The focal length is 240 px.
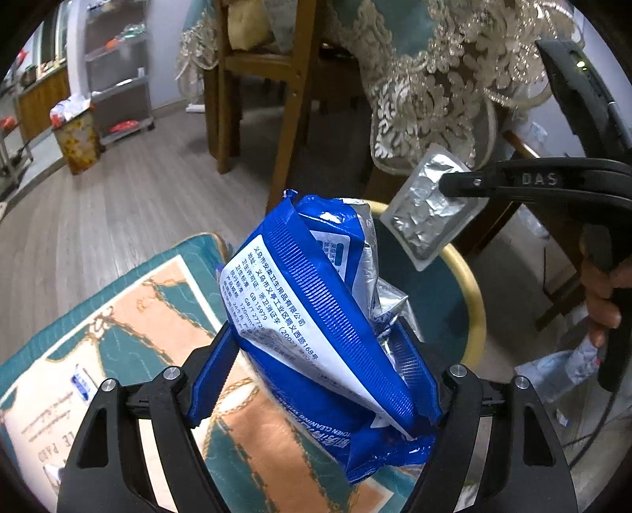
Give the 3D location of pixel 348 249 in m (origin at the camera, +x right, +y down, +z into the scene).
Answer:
(0.013, -0.004, 0.096)

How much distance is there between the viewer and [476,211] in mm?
151

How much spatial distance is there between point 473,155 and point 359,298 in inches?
10.47

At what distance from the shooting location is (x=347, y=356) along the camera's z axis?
0.076 m

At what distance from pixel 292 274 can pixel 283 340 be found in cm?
2.5

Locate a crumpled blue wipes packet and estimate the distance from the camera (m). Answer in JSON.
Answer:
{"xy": [316, 300], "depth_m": 0.080}

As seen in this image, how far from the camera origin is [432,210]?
0.179 metres

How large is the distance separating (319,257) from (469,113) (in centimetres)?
28.0

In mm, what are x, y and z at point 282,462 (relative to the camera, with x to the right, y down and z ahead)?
(-28, 164, 146)

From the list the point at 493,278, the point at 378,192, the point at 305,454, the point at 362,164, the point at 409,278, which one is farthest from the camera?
the point at 362,164

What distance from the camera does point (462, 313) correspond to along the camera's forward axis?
0.246 metres

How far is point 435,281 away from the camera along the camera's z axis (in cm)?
30.0

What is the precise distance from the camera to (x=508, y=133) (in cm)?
24.3

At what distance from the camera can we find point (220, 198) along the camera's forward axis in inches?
26.01

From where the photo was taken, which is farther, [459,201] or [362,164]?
[362,164]

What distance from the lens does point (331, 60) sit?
1.143 ft

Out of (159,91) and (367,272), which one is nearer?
(367,272)

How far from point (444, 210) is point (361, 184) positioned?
674 mm

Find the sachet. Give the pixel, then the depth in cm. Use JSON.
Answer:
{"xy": [429, 213], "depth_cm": 18.1}
